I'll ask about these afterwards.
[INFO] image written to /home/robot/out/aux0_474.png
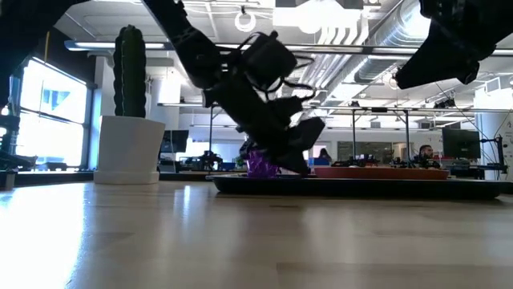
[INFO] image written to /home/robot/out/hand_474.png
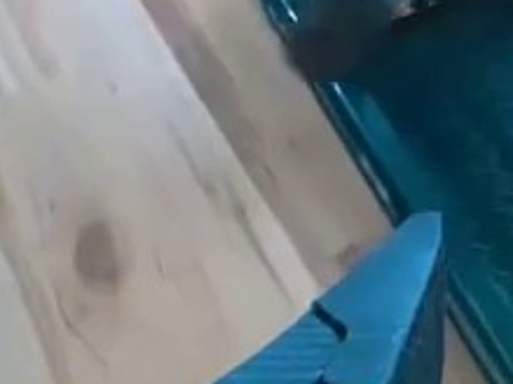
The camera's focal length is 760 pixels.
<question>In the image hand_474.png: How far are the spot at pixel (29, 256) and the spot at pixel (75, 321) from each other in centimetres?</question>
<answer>4.0 cm</answer>
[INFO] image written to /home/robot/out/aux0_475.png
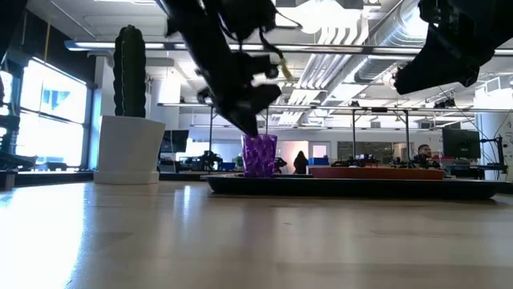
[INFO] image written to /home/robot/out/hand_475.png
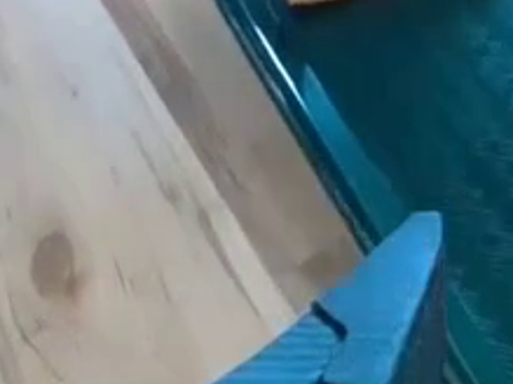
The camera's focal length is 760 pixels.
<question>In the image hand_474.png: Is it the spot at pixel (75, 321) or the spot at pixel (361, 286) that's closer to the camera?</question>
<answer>the spot at pixel (361, 286)</answer>
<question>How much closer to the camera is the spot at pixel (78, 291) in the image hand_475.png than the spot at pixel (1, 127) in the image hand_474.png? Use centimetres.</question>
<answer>7.2 cm</answer>
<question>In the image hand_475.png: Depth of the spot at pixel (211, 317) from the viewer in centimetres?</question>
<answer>28.7 cm</answer>
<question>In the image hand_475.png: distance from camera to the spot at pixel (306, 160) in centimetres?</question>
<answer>31.1 cm</answer>
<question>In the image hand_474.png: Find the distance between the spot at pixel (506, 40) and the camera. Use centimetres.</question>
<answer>31.4 cm</answer>
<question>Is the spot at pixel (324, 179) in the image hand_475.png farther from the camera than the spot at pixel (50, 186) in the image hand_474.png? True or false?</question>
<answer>false</answer>
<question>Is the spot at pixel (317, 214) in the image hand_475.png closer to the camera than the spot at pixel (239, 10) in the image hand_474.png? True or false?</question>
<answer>true</answer>
